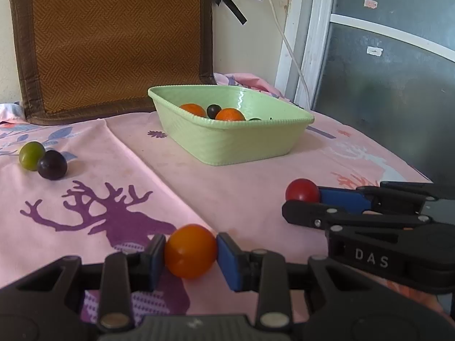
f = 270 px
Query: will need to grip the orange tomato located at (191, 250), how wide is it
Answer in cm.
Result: The orange tomato located at (191, 250): about 3.1 cm.
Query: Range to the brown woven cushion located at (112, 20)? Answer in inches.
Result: It's 15.9 in away.
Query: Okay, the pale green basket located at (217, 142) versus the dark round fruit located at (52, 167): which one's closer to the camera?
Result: It's the dark round fruit.
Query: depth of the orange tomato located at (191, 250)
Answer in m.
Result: Looks like 0.139 m.
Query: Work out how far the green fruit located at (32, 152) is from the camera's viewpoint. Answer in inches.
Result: It's roughly 8.9 in from the lens.
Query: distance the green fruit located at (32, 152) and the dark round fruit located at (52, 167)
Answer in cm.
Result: Approximately 3.2 cm.
